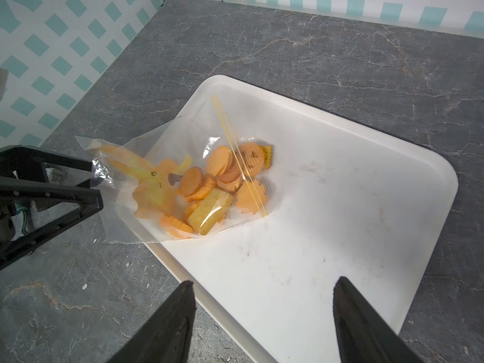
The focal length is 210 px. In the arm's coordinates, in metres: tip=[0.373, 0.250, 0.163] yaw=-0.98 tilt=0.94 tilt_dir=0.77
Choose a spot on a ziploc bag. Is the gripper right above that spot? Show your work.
Ziploc bag: at (184, 177)
Where the gripper would land: (295, 292)
Gap right in the picture: about -0.134 m
Gap up in the picture: about 0.126 m
Picture right, in the arm's axes = (cos(yaw), sin(yaw)) = (cos(-0.98), sin(-0.98)) = (0.557, -0.830)
Picture up, in the arm's axes = (-sin(yaw), cos(yaw)) = (0.830, 0.557)
Move = gap right * picture right + gap up * picture up = -0.134 * (0.557, -0.830) + 0.126 * (0.830, 0.557) = (0.030, 0.181) m
Goal = tip + move = (0.373, 0.250) + (0.030, 0.181) = (0.403, 0.431) m
Distance to move = sqrt(0.030^2 + 0.181^2) = 0.183 m
Lined up (within 0.02 m)? 0.183 >= 0.02, so no
